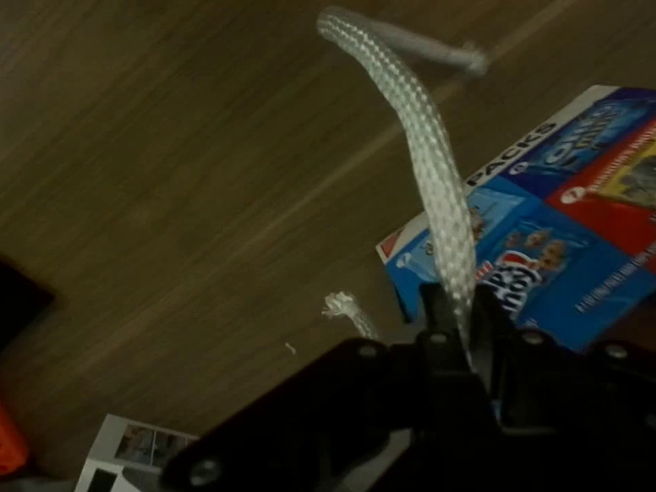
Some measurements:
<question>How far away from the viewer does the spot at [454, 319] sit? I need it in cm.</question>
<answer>The depth is 14.0 centimeters.</answer>
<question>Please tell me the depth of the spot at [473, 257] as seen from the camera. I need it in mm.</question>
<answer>155 millimeters.</answer>
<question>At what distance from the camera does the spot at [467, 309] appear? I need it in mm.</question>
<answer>158 millimeters, roughly.</answer>
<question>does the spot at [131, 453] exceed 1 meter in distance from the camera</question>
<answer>No</answer>
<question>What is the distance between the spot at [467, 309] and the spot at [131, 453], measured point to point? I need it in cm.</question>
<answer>Best guess: 44.9 centimeters.</answer>
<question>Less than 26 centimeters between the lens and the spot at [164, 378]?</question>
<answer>No</answer>
